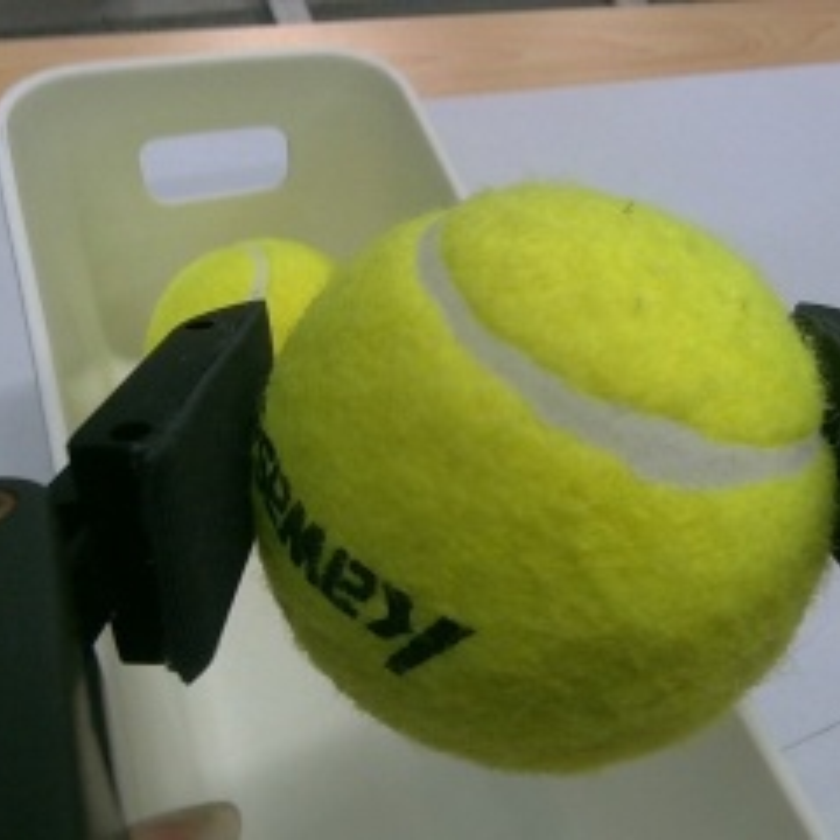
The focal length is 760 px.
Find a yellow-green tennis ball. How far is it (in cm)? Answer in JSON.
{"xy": [544, 467], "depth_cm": 6.8}
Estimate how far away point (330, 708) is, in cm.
20.5
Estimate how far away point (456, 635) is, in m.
0.07
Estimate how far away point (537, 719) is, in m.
0.07
